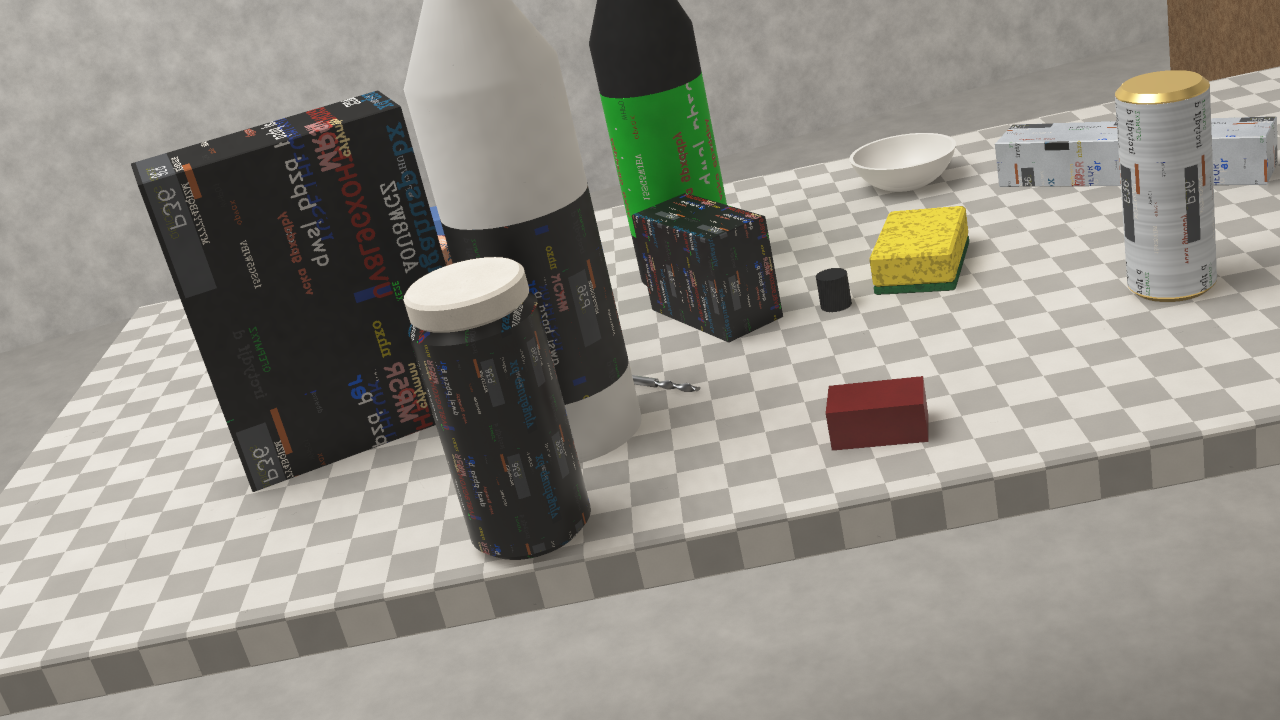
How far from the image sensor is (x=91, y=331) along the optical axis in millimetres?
3449

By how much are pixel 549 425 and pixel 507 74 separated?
0.188 metres

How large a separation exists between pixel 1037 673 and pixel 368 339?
1.047 metres

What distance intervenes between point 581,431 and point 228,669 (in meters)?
0.238

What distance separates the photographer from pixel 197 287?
844mm

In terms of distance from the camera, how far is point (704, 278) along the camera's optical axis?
947mm

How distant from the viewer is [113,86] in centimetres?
327.2

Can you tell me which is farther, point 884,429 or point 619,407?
point 619,407

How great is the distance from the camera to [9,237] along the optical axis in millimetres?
3347

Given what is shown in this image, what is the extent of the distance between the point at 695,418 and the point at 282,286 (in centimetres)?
26.6

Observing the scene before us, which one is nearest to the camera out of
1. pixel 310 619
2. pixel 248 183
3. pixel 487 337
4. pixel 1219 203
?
pixel 487 337

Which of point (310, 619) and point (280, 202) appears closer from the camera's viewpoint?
point (310, 619)

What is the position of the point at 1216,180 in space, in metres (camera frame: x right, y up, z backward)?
(0.418, 0.130, -1.023)

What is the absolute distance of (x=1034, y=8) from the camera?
3704 mm

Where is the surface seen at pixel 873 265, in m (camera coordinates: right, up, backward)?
(0.160, 0.065, -0.965)

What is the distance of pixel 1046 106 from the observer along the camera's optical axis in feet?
11.455

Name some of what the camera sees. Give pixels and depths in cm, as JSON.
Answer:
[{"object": "box", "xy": [1098, 153], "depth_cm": 105.8}, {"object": "sponge", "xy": [920, 251], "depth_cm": 95.4}]

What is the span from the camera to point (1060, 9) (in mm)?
3721
